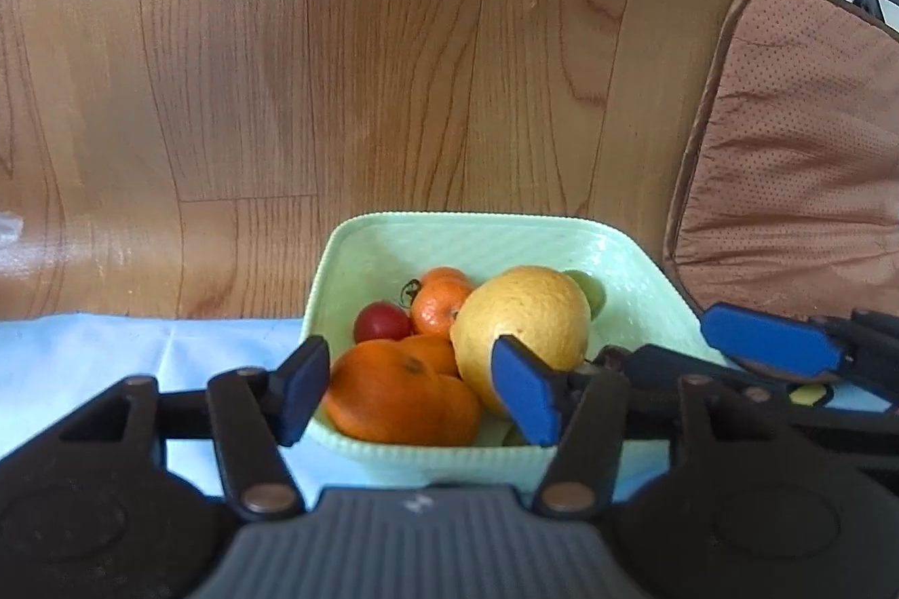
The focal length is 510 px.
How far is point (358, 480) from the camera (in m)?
0.186
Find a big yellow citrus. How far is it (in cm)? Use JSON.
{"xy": [532, 313], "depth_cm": 18.9}
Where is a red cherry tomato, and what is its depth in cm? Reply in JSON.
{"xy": [383, 323], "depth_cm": 23.7}
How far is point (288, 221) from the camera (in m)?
0.303
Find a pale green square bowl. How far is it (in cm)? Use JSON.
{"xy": [406, 238], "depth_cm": 29.3}
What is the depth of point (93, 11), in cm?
21.2
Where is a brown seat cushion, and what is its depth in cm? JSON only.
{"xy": [813, 143], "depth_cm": 30.3}
